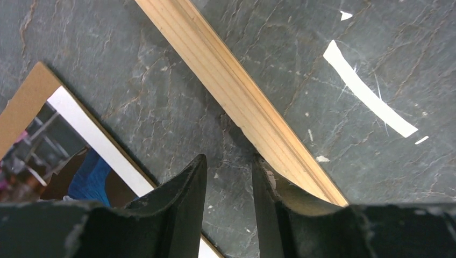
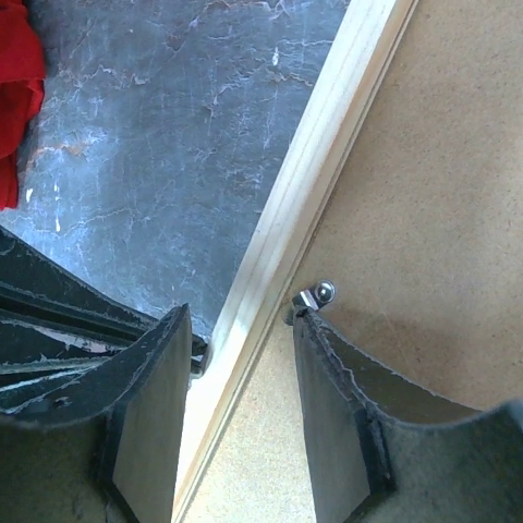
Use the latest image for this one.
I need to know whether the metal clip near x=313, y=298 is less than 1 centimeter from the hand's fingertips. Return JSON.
{"value": false}
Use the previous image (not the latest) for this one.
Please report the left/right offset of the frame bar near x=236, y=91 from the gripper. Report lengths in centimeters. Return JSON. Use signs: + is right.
{"right_cm": 0.5}
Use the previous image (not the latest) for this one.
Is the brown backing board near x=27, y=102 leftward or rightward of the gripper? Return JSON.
{"value": "left"}
